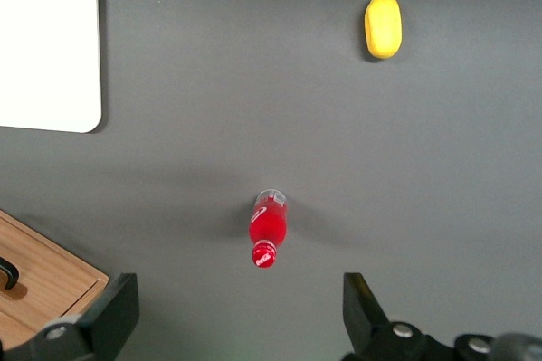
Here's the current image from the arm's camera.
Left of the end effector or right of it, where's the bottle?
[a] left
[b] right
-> b
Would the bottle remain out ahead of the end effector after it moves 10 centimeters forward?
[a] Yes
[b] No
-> a
